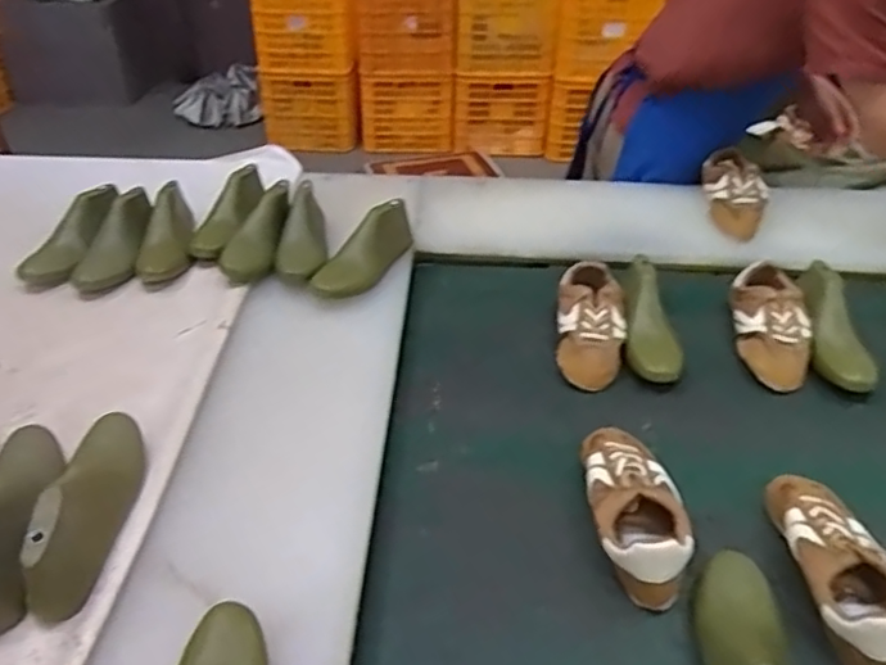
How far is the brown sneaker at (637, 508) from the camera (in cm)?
79.2
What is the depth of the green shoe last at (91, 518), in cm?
73.7
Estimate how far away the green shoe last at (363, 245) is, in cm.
111.2
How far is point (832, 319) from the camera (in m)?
0.987
